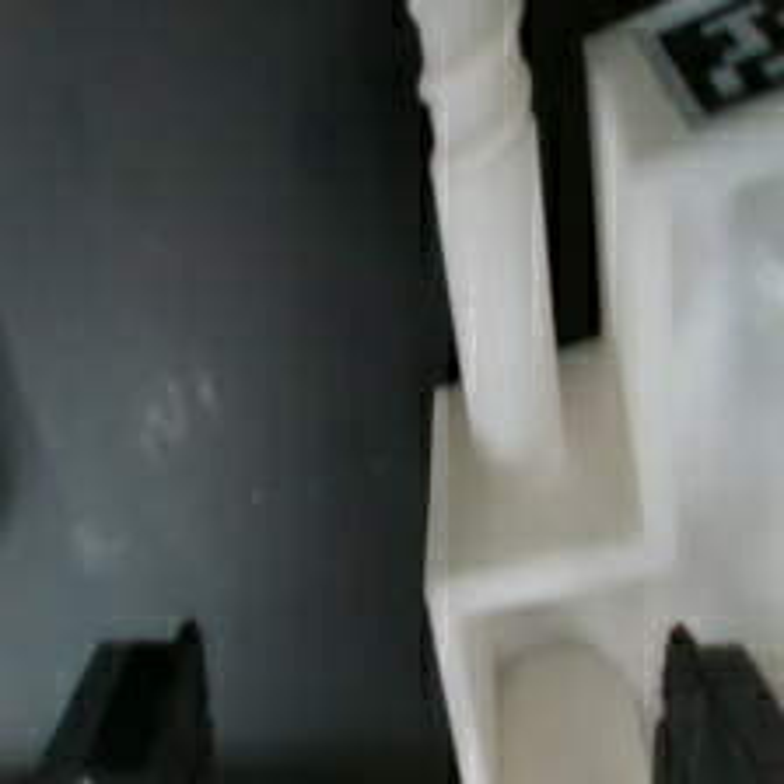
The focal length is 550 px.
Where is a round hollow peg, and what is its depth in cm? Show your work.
Position in the image: (474, 89)
Endpoints: (442, 234), (540, 222)
Span in pixels = sqrt((540 - 442)**2 + (234 - 222)**2) = 99 px
Physical span ~ 1.4 cm
Depth = focal length * physical span / span in pixels = 550 * 1.4 / 99 = 7.8 cm
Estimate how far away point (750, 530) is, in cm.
11.2
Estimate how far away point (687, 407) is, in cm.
10.5
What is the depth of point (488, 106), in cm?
7.3
